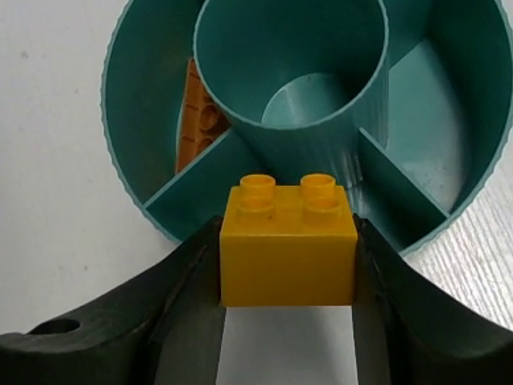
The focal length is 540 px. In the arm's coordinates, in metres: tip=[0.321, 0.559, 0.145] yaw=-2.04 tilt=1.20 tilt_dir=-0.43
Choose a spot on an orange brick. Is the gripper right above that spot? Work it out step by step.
Orange brick: pixel (287, 243)
Where the gripper would land: (291, 231)
Error right in the image ≈ 0.003 m
Error up in the image ≈ -0.008 m
Image right, in the arm's axes = (cos(yaw), sin(yaw)) = (cos(-2.04), sin(-2.04)) = (-0.452, -0.892)
Image up, in the arm's axes = (-sin(yaw), cos(yaw)) = (0.892, -0.452)
Move = error right × image right + error up × image up = 0.003 × (-0.452, -0.892) + (-0.008) × (0.892, -0.452) = (-0.008, 0.001) m
Target = tip + move = (0.321, 0.559) + (-0.008, 0.001) = (0.313, 0.560) m
Distance to move = √((-0.008)² + 0.001²) = 0.008 m
Lined up (within 0.02 m)? 0.008 < 0.02, so yes
